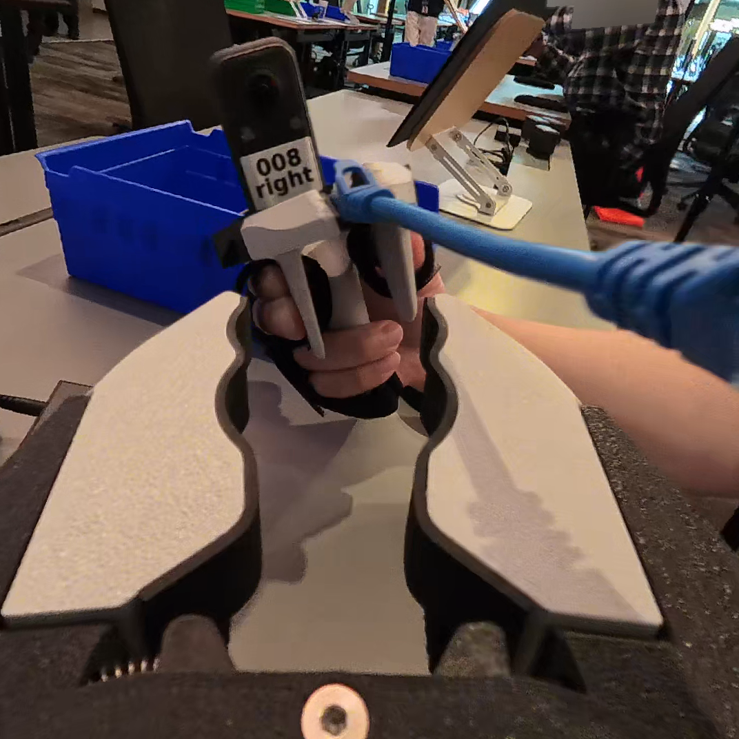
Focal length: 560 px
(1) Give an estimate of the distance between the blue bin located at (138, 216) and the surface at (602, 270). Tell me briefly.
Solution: My estimate is 401 mm.
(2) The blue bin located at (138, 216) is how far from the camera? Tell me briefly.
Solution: Maybe 396 mm.
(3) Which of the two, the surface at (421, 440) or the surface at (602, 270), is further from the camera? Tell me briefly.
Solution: I'd go with the surface at (421, 440).
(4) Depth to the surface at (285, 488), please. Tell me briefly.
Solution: Around 319 mm.
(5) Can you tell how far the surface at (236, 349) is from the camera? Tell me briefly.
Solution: The depth is 104 mm.
